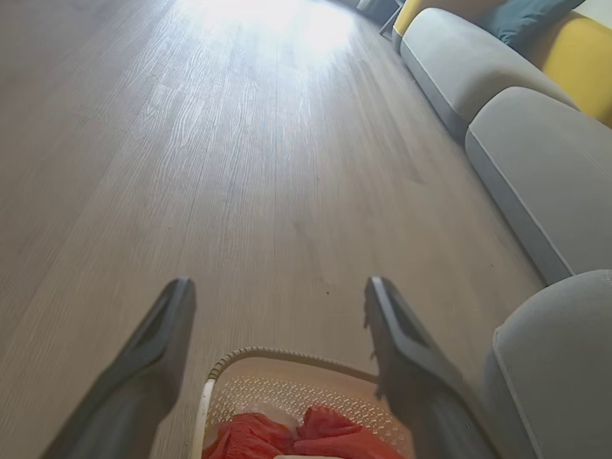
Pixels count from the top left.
**Question:** What depth would a depth sensor at the camera report for the basket at x=296, y=387 in meters? Reply in plain English.
**Answer:** 0.6 m from the camera.

**Question:** Compute the depth of the spot at pixel x=242, y=104 in camera coordinates. Use meters. Reply in plain English.
**Answer:** About 1.3 m from the camera.

**Question:** Distance from camera to the spot at pixel x=293, y=203: does it exceed 0.7 m? Return a boolean.
**Answer:** true

**Question:** Between the spot at pixel x=585, y=51 and the spot at pixel x=299, y=258, which is further from where the shot was taken? Reply in plain English.
**Answer:** I think the spot at pixel x=585, y=51.

